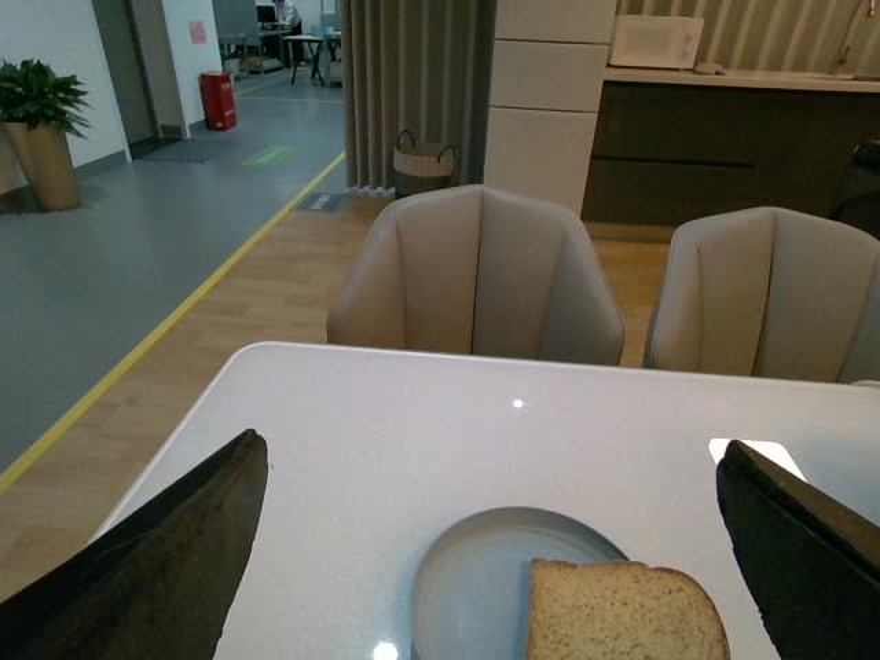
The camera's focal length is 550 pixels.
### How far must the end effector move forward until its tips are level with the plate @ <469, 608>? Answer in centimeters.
About 19.5 cm

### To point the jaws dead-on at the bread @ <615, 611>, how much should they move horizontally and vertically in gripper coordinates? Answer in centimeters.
Right by 12.3 cm; down by 31.1 cm

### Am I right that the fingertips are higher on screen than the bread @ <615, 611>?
Yes

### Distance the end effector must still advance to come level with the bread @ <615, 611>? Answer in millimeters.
About 173 mm

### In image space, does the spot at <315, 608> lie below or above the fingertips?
Below

